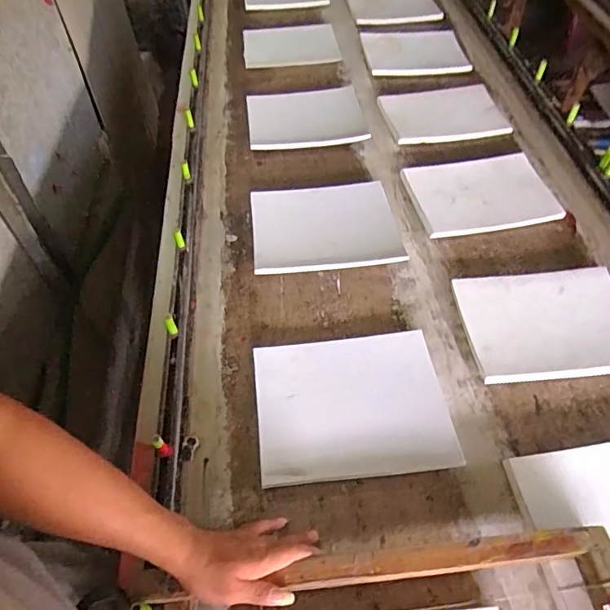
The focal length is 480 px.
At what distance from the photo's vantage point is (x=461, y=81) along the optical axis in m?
1.167

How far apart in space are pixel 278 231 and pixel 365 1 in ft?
3.054

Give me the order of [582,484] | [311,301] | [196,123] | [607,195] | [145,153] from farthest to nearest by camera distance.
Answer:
1. [145,153]
2. [196,123]
3. [607,195]
4. [311,301]
5. [582,484]

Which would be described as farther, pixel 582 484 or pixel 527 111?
pixel 527 111

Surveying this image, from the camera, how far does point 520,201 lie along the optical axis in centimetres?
92.0

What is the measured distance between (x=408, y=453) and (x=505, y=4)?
1919 mm

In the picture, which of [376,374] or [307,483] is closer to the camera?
[307,483]

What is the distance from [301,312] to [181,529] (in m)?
0.384

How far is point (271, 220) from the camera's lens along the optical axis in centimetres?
92.0

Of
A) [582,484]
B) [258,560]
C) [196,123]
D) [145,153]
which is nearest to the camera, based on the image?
[258,560]

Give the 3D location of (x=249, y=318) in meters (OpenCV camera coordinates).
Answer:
(-0.090, 0.022, 0.793)

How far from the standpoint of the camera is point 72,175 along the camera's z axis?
1.159 meters

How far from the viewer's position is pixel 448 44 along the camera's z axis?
1213mm

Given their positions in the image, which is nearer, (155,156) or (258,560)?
(258,560)

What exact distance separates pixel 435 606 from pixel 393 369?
0.303m

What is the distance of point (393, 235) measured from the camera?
876 mm

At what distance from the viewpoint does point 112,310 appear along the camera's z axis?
1462 mm

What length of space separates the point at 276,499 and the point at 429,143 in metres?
0.788

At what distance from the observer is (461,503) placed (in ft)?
2.043

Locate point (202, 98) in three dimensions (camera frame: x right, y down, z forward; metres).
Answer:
(-0.240, -0.484, 1.129)

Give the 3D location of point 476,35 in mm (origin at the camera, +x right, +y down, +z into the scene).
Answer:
(457, -718, 1284)

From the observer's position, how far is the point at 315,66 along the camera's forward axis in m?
1.223

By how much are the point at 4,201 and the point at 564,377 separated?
3.223 feet
